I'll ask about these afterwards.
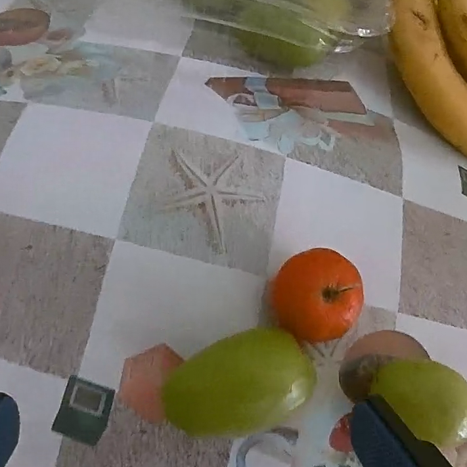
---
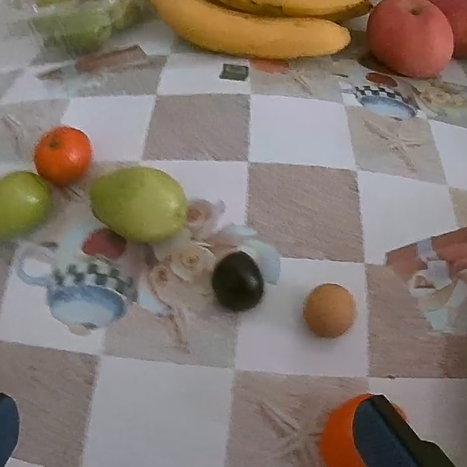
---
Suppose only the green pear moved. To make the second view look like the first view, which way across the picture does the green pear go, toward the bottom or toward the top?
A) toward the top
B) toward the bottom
B) toward the bottom

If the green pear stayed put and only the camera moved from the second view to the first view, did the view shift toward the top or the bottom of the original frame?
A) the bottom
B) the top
B) the top

